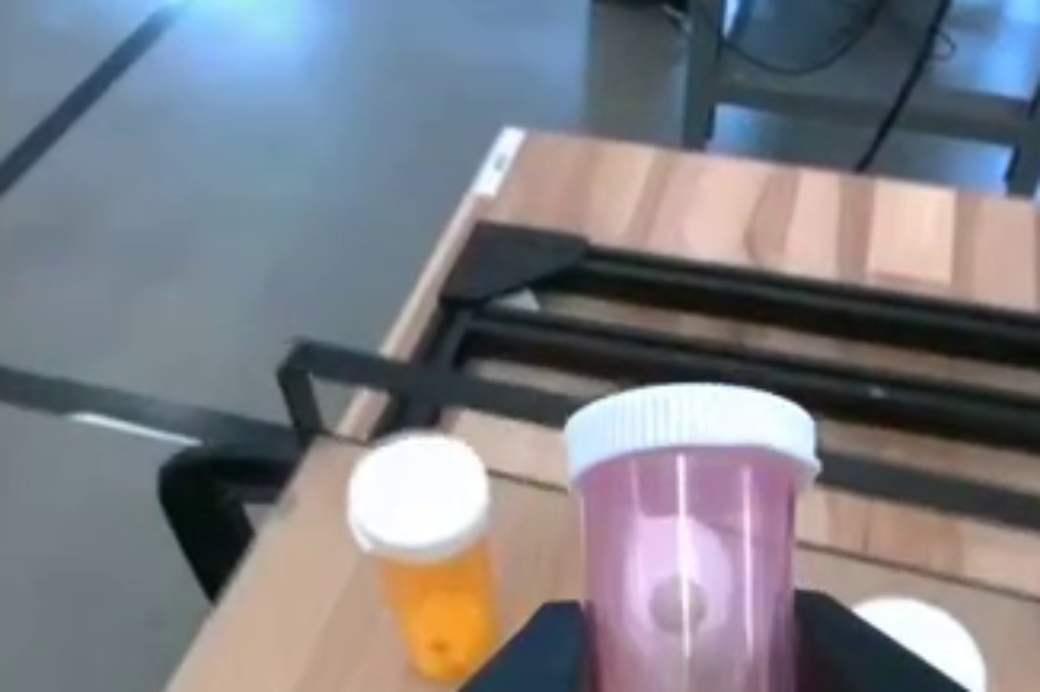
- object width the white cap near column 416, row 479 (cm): 2.5
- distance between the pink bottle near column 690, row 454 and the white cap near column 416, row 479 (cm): 10.4
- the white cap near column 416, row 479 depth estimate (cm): 19.4
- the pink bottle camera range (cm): 9.8
